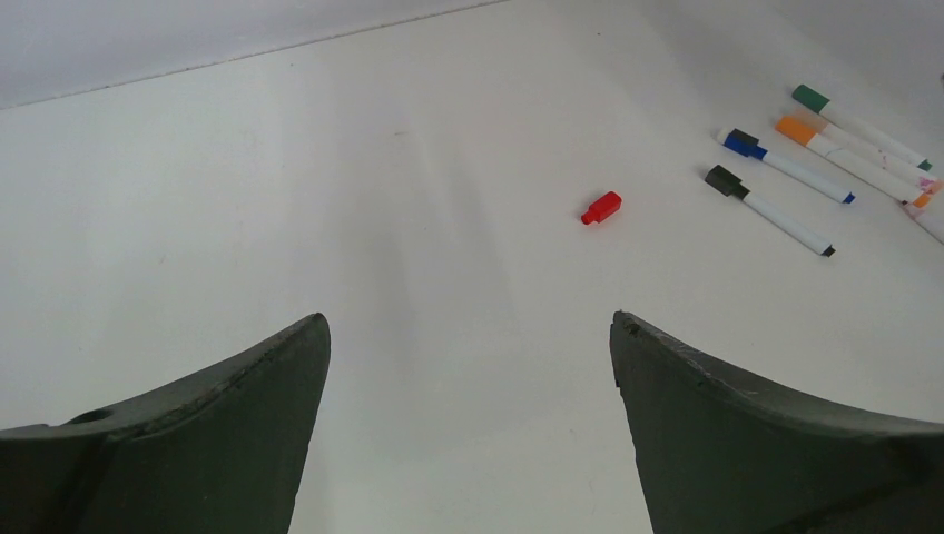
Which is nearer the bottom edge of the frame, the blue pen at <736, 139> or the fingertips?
The fingertips are closer to the bottom edge than the blue pen at <736, 139>.
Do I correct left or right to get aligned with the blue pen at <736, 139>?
Looks like right.
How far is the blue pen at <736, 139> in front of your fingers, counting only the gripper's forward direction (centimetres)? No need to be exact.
About 25 centimetres along the axis.
